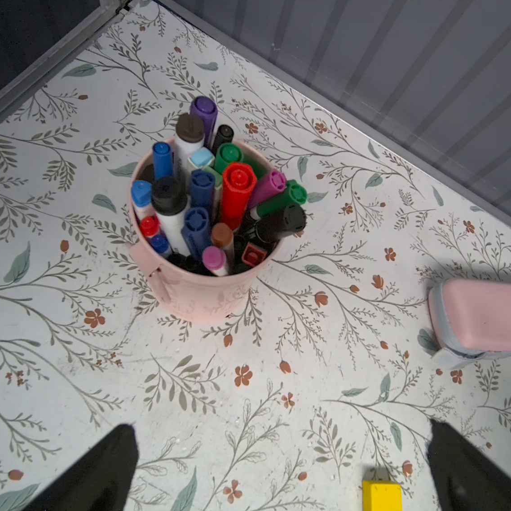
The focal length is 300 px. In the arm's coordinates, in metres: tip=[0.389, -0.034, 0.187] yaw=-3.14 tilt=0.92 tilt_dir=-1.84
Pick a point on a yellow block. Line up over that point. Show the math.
Yellow block: pixel (381, 494)
Going straight down, the gripper lands at: (213, 418)
Gap right in the picture ≈ 0.138 m
Gap up in the picture ≈ -0.054 m
Picture right, in the arm's axes = (cos(yaw), sin(yaw)) = (cos(-3.14), sin(-3.14)) = (-1.000, -0.002)
Picture up, in the arm's axes = (-sin(yaw), cos(yaw)) = (0.002, -1.000)
Move = gap right × picture right + gap up × picture up = 0.138 × (-1.000, -0.002) + (-0.054) × (0.002, -1.000) = (-0.138, 0.054) m
Goal = tip + move = (0.389, -0.034) + (-0.138, 0.054) = (0.251, 0.020) m
Distance to move = √((-0.138)² + 0.054²) = 0.148 m
Lined up already (within 0.02 m)? 0.148 ≥ 0.02, so no
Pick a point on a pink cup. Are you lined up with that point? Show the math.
Pink cup: pixel (189, 294)
Going straight down, the gripper lands at: (213, 418)
Gap right in the picture ≈ -0.030 m
Gap up in the picture ≈ 0.068 m
Picture right, in the arm's axes = (cos(yaw), sin(yaw)) = (cos(-3.14), sin(-3.14)) = (-1.000, -0.002)
Picture up, in the arm's axes = (-sin(yaw), cos(yaw)) = (0.002, -1.000)
Move = gap right × picture right + gap up × picture up = -0.030 × (-1.000, -0.002) + 0.068 × (0.002, -1.000) = (0.030, -0.068) m
Goal = tip + move = (0.389, -0.034) + (0.030, -0.068) = (0.419, -0.102) m
Distance to move = √(0.030² + (-0.068)²) = 0.074 m
Lined up (within 0.02 m)? 0.074 ≥ 0.02, so no
